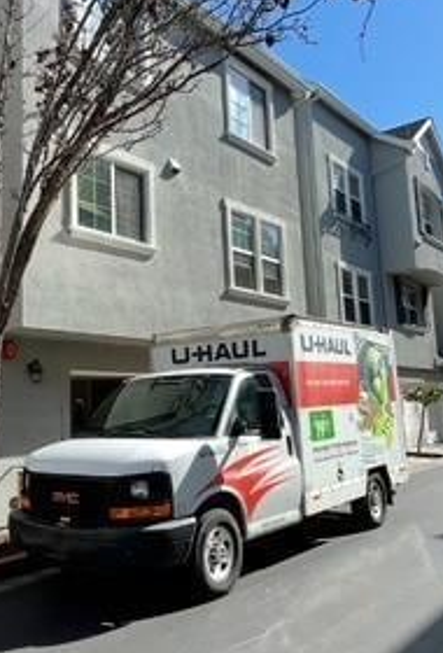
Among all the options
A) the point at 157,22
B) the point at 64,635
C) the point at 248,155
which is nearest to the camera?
the point at 64,635

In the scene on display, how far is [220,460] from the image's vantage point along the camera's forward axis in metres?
7.70

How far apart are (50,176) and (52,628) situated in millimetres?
5065

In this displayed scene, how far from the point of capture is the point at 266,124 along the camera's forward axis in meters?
18.5

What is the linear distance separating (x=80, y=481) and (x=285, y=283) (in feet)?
38.6

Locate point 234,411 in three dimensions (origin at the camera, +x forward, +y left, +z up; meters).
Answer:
(8.26, -0.13, -0.89)

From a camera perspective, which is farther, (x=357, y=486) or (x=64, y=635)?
(x=357, y=486)

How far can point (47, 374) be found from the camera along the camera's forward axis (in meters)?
12.1

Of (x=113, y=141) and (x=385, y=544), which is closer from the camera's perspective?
(x=385, y=544)

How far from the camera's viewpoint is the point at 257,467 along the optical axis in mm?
8245

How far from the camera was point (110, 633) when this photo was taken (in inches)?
257

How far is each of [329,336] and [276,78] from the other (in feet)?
35.4

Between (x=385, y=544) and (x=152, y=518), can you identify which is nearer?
(x=152, y=518)

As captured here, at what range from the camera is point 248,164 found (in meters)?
17.4

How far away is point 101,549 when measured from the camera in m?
6.90

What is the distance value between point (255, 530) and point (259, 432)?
3.47ft

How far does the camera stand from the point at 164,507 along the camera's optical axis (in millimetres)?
6990

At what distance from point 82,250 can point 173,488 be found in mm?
5994

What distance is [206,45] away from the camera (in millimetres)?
8939

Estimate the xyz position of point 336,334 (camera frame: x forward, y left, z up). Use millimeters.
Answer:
(10366, -1548, -85)

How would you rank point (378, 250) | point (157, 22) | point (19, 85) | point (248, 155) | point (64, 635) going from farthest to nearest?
point (378, 250), point (248, 155), point (19, 85), point (157, 22), point (64, 635)

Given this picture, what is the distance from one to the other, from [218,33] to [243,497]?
5.62 m

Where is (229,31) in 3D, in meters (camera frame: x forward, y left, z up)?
(9.16, -0.10, 3.63)
